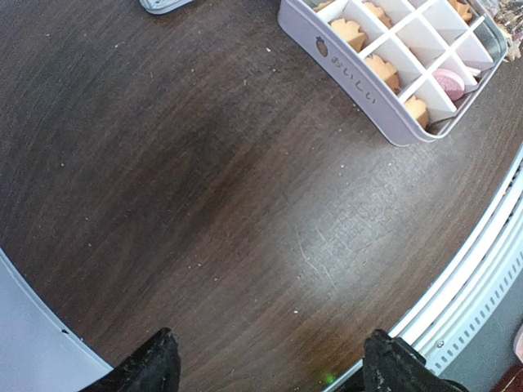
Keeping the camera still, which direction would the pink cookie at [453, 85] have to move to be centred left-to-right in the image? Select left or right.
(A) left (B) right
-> A
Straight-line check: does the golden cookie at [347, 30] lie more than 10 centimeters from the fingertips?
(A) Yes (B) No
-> A
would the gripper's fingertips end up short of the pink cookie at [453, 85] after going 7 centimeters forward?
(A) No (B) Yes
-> B
